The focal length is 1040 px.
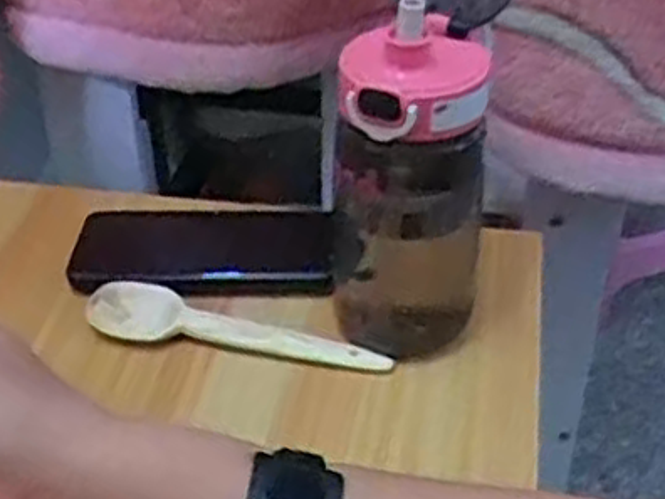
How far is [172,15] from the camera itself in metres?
0.73

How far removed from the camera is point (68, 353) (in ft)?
2.02

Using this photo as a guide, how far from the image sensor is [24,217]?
0.71m

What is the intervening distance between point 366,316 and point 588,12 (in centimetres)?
24.8

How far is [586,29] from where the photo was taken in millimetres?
681

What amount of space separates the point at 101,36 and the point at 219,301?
0.818 ft

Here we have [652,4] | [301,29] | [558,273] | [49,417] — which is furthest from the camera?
[558,273]

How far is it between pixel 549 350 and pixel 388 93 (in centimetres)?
104.0

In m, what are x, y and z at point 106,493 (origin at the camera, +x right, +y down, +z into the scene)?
(-0.083, 0.090, 0.380)

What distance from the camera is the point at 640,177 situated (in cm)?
73.6

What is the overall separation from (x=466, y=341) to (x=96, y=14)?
37.3 cm

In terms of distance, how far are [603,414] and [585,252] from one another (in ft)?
0.77

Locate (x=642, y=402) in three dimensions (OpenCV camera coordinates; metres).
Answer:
(0.444, 0.219, 1.473)

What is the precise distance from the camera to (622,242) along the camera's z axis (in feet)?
4.95

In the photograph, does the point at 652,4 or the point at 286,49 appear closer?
the point at 652,4

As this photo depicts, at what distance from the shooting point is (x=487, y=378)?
1.957 ft

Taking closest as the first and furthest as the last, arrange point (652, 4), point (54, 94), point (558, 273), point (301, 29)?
point (652, 4), point (301, 29), point (54, 94), point (558, 273)

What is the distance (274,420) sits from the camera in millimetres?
605

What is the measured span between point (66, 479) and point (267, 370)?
0.22m

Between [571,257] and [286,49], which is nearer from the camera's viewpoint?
[286,49]

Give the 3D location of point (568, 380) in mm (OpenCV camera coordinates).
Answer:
(335, 186, 1462)

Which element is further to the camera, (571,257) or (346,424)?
(571,257)

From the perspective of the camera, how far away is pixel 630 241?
1507mm
